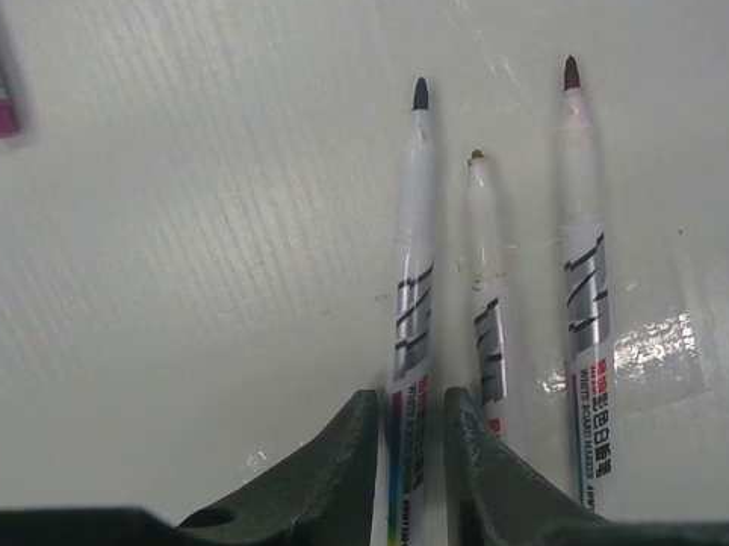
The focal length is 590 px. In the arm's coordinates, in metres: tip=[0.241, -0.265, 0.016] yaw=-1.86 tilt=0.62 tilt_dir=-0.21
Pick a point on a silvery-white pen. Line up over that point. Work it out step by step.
Silvery-white pen: at (581, 232)
Where the gripper would land: (410, 400)
Offset right in the image ≈ 0.039 m
Offset up in the image ≈ 0.043 m
Image right, in the arm's axes = (cos(yaw), sin(yaw)) = (cos(-1.86), sin(-1.86)) = (-0.285, -0.958)
Image up, in the arm's axes = (-sin(yaw), cos(yaw)) = (0.958, -0.285)
Move = offset right × image right + offset up × image up = 0.039 × (-0.285, -0.958) + 0.043 × (0.958, -0.285) = (0.030, -0.050) m
Goal = tip + move = (0.241, -0.265) + (0.030, -0.050) = (0.271, -0.315) m
Length of the move = √(0.030² + (-0.050)²) = 0.058 m
Lined up already (within 0.02 m)? 0.058 ≥ 0.02, so no
